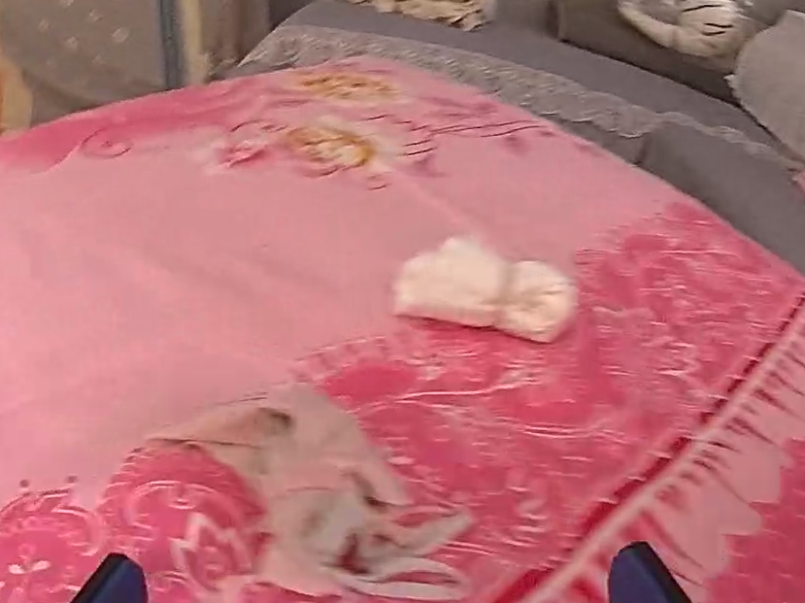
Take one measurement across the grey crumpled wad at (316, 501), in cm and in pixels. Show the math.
True size ≈ 5.8 cm
Edge pixels: (250, 577), (370, 440)
Size in the image = √((370 - 250)² + (577 - 440)²) = 182 px
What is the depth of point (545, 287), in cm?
25.6
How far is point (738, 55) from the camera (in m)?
1.64
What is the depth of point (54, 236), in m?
0.29
